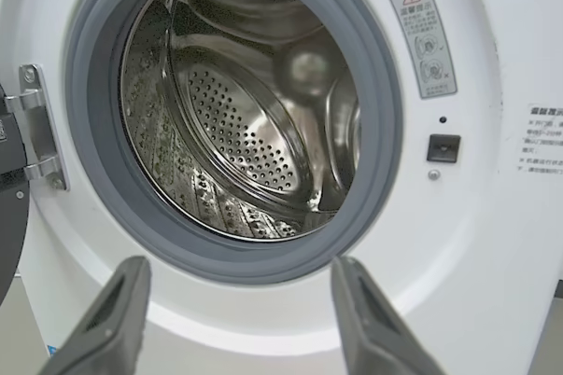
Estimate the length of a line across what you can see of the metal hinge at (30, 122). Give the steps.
Real size ≈ 12.4 cm
Endpoints: (18, 70), (45, 181)
Size in pixels = √((45 − 18)² + (181 − 70)²) = 114 px
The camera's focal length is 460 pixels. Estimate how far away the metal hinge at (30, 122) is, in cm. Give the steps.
Distance = focal length × real size ÷ size in pixels = 460 × 12.4 ÷ 114 = 50.0 cm
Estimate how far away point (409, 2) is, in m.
0.33
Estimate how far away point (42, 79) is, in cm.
49.8
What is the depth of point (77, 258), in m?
0.59
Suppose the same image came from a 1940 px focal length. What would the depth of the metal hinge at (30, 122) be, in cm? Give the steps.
Distance = focal length × real size ÷ size in pixels = 1940 × 12.4 ÷ 114 = 211.0 cm
